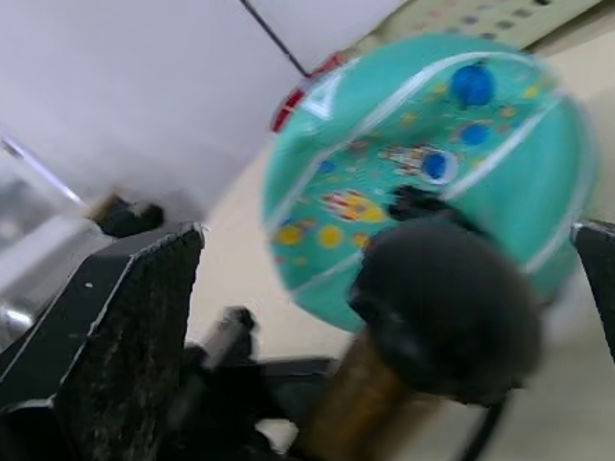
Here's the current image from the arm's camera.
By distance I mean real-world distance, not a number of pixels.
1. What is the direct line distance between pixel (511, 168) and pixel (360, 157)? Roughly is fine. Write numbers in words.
Seventy-four millimetres
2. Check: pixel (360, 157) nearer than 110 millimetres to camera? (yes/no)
No
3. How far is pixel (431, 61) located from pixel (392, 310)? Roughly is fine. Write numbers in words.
One hundred seventy-seven millimetres
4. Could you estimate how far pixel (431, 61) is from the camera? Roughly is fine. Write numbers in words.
Two hundred forty-one millimetres
